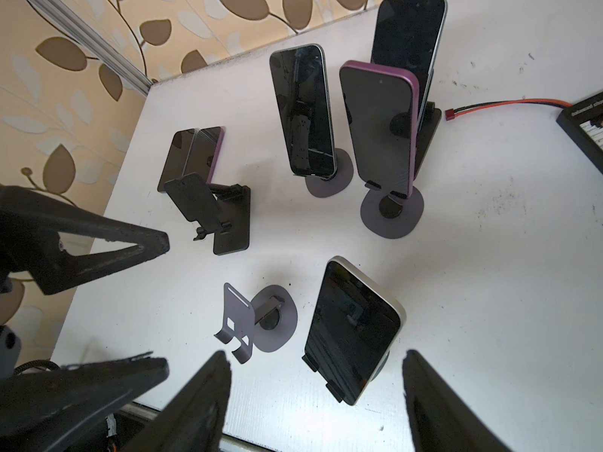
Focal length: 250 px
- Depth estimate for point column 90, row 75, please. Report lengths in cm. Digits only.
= 66.5
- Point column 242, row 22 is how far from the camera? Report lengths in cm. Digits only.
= 59.3
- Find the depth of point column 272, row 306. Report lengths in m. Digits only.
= 0.362
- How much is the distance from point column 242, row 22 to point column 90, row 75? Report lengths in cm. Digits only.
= 41.7
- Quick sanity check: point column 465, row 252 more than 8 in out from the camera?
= yes
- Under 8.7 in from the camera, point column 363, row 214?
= no
